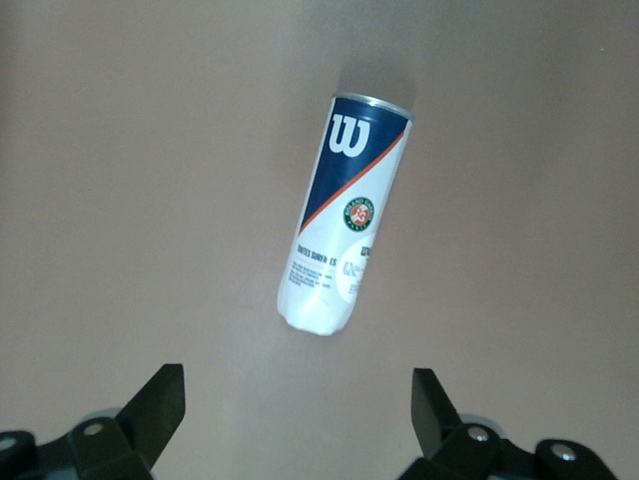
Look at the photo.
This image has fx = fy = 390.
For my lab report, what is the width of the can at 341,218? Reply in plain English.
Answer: Approximately 6.9 centimetres.
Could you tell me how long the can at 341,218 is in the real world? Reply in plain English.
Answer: I'd guess 21.0 centimetres.
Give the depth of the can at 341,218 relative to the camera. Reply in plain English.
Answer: Estimated at 33.0 centimetres.
